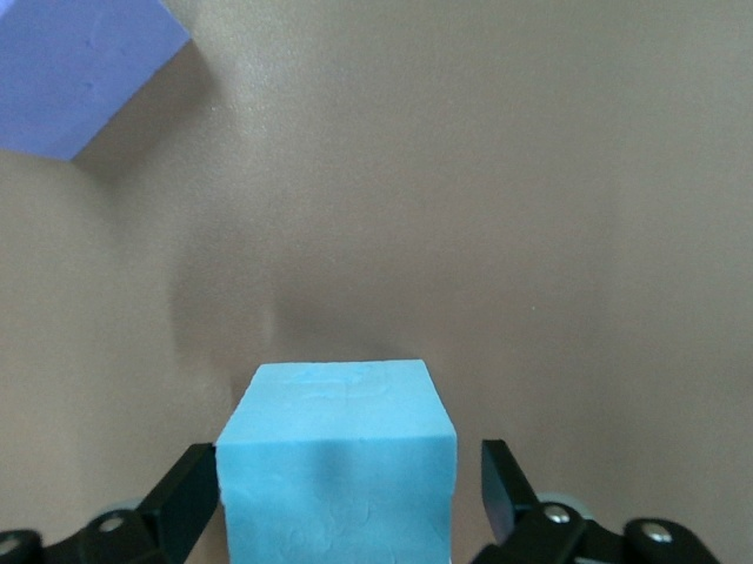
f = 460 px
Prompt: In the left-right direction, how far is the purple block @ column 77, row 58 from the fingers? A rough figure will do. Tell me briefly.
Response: 3 in to the left.

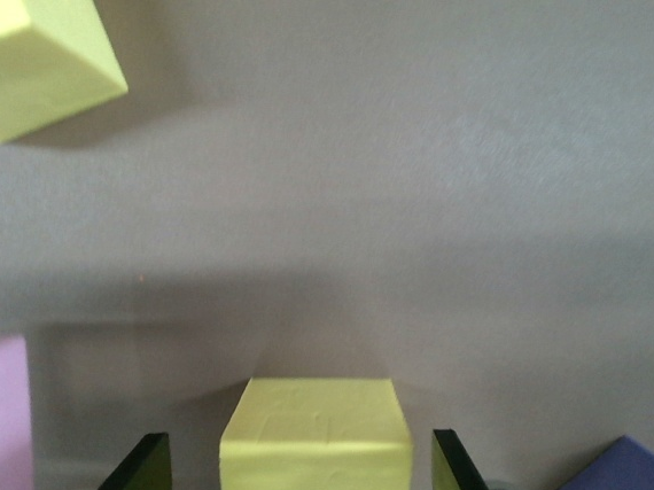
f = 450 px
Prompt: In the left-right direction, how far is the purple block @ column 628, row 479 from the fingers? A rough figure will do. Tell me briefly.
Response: 5 in to the right.

